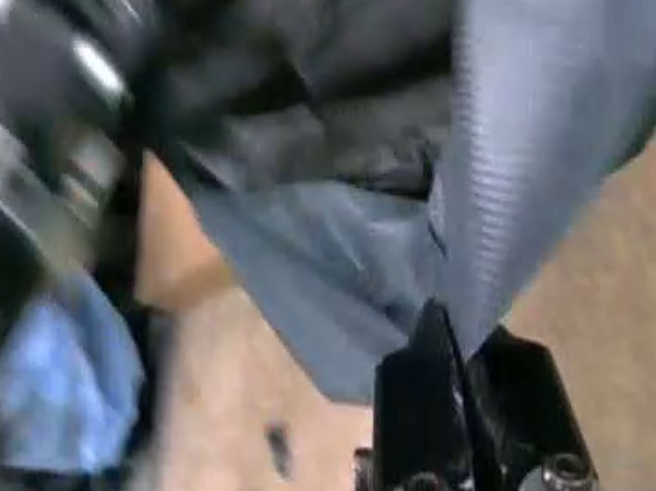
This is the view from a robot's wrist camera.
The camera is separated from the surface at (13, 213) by 6.7 inches.
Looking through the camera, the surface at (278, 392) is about 25.0 inches away.
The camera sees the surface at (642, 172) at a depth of 16.2 inches.
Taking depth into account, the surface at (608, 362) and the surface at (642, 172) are 4.2 inches apart.
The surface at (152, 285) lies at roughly 30.4 inches from the camera.
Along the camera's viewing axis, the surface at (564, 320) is 16.8 inches out.
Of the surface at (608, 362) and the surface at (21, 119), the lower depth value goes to the surface at (21, 119).
